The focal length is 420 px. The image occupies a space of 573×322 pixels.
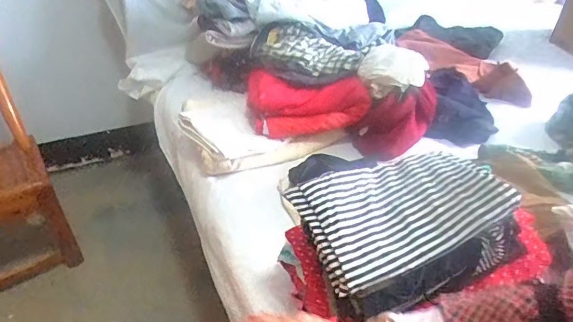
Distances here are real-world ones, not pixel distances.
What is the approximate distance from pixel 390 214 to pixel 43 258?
1.189 m

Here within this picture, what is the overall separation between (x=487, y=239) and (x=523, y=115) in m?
0.899

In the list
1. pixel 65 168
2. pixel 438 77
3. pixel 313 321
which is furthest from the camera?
pixel 65 168

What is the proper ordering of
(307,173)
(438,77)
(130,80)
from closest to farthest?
(307,173)
(438,77)
(130,80)

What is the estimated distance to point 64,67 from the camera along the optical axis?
1.632 meters

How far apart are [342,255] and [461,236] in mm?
143

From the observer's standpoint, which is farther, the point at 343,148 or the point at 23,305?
the point at 23,305

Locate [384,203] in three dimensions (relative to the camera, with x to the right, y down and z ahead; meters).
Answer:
(0.125, 0.054, 0.529)

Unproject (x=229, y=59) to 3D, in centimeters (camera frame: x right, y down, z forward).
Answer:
(-16.9, -30.2, 123.5)

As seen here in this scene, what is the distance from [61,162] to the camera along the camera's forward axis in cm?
178.1

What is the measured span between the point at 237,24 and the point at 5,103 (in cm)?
73.6

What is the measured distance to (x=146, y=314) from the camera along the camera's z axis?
117.1cm

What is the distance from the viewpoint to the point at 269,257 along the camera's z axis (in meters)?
0.747

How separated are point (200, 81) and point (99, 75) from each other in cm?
56.5

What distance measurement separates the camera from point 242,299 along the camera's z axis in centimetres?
71.2

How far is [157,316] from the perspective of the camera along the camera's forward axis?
115.9cm

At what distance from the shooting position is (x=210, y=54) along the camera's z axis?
1268 mm

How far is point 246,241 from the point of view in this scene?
30.89 inches

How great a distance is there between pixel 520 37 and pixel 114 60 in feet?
5.104

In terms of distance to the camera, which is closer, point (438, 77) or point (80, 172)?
point (438, 77)

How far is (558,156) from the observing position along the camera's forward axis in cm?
94.5

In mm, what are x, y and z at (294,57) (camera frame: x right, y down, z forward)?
(21, -265, 1068)

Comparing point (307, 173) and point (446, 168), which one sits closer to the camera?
point (446, 168)
